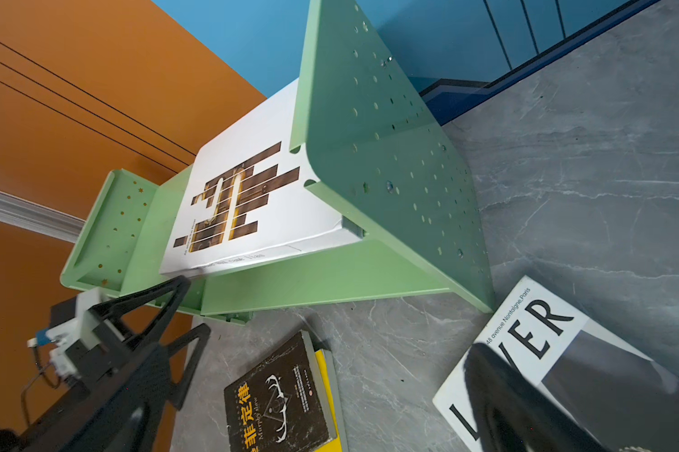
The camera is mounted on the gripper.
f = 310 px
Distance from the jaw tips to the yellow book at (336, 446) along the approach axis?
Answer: about 0.164 m
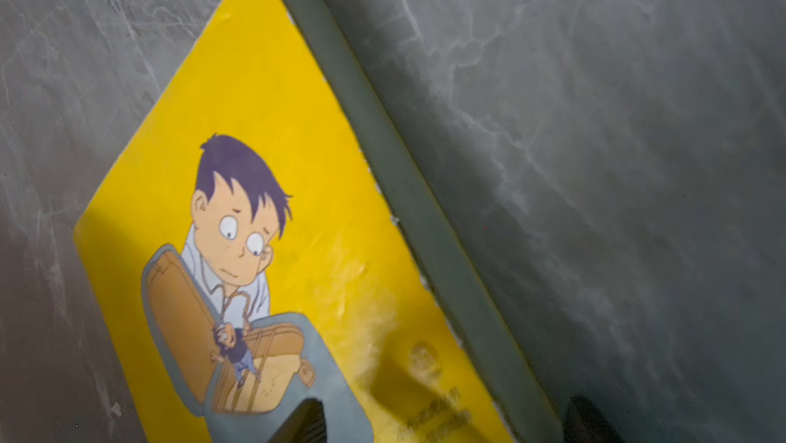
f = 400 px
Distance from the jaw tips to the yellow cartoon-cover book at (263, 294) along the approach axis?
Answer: about 0.030 m
